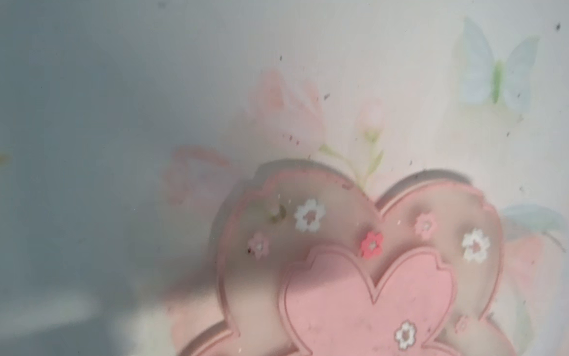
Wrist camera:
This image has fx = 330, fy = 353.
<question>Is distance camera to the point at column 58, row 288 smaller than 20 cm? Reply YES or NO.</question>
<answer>YES</answer>
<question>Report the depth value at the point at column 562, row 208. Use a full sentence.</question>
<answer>Along the camera's viewing axis, the point at column 562, row 208 is 15.3 cm out.</answer>
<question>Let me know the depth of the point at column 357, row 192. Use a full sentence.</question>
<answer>From where the picture was taken, the point at column 357, row 192 is about 12.4 cm away.</answer>
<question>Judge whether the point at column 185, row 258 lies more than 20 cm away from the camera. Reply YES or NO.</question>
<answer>NO</answer>
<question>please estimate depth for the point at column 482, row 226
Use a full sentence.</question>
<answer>The point at column 482, row 226 sits 14.0 cm from the camera.</answer>
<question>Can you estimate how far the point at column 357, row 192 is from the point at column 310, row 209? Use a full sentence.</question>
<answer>The point at column 310, row 209 and the point at column 357, row 192 sit about 1.9 cm from each other.</answer>
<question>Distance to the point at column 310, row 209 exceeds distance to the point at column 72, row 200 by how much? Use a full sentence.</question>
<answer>The additional distance from the camera to the point at column 310, row 209, beyond the point at column 72, row 200, is 2.0 cm.</answer>
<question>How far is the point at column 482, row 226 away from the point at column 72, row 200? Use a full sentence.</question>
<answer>A string stretched from the point at column 482, row 226 to the point at column 72, row 200 would measure 15.5 cm.</answer>
